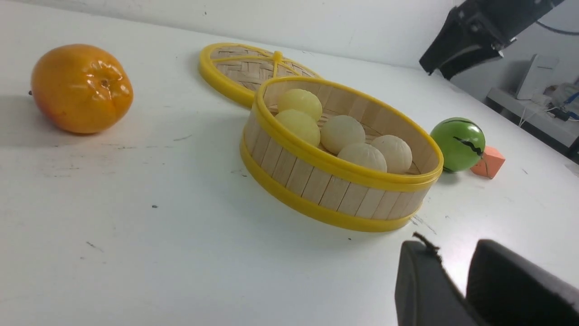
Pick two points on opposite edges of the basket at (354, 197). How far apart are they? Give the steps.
True size ≈ 19.8 cm
Opposite edges: (248, 119), (427, 191)
Size in the image = √((427 - 248)² + (191 - 119)²) = 193 px
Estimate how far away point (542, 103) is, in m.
1.355
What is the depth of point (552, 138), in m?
1.175
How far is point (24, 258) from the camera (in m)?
0.258
